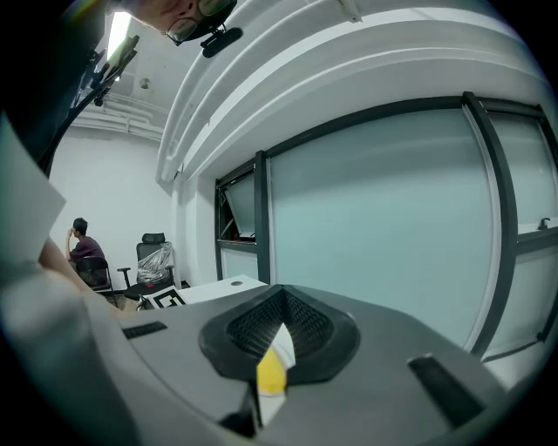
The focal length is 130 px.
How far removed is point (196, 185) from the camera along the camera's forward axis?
57.25 inches

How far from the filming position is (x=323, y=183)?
829 mm

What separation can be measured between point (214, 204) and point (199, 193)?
0.808ft

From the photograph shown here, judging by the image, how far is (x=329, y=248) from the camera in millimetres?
800

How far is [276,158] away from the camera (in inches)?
42.77

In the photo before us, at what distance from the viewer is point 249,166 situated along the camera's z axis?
121.2 centimetres

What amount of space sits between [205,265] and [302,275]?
4.095 ft

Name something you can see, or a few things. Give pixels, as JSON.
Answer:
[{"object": "office chair", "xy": [153, 257]}]

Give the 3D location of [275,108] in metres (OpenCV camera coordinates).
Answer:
(-0.025, -0.657, 0.628)

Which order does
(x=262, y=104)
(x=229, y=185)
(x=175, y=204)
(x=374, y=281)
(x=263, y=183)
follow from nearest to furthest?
(x=374, y=281), (x=262, y=104), (x=263, y=183), (x=229, y=185), (x=175, y=204)

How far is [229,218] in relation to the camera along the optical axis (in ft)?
5.507

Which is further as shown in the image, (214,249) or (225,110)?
(214,249)

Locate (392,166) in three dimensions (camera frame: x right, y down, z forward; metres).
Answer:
(0.610, -0.296, 0.556)

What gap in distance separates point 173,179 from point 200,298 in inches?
91.35

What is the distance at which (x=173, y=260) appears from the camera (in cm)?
165.4

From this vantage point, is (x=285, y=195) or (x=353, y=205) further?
(x=285, y=195)

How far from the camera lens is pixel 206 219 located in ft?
5.052

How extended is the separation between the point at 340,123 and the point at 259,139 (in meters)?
0.589
